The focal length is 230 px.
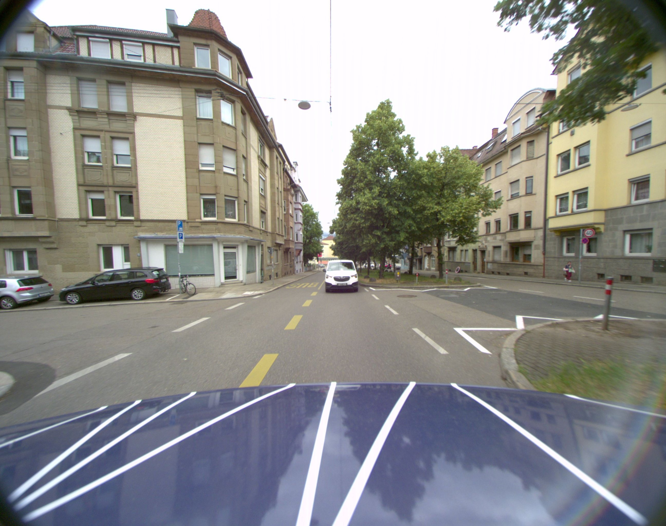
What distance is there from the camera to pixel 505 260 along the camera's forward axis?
83.7 feet

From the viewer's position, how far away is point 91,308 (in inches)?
447

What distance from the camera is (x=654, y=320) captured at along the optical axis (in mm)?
6302

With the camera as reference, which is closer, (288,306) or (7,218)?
(288,306)

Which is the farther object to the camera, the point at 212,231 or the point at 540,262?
the point at 540,262

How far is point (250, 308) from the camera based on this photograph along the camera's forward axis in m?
9.64

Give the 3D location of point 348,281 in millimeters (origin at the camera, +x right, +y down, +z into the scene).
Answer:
(803, 902, 12924)

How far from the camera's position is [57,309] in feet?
36.8

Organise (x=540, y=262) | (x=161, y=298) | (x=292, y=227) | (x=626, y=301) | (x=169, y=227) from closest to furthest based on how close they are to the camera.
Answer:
(x=626, y=301)
(x=161, y=298)
(x=169, y=227)
(x=540, y=262)
(x=292, y=227)

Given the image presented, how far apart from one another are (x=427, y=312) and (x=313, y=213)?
162ft

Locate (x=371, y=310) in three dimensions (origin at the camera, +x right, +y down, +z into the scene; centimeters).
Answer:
(134, 163, 854)

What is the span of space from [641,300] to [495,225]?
18.8 metres

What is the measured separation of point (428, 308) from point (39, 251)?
2152 centimetres

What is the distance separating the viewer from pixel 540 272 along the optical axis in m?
21.1

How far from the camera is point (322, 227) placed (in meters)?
57.0

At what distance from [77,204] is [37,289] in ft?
17.7

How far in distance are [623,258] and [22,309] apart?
3407 centimetres

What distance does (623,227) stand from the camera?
15.0 metres

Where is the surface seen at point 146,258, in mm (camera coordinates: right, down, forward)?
(-11732, -434, 14576)

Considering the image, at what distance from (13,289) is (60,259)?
11.6 feet

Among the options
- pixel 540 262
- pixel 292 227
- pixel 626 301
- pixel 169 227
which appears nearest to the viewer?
pixel 626 301

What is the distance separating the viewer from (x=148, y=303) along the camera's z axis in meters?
11.8

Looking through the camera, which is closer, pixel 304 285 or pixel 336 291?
pixel 336 291
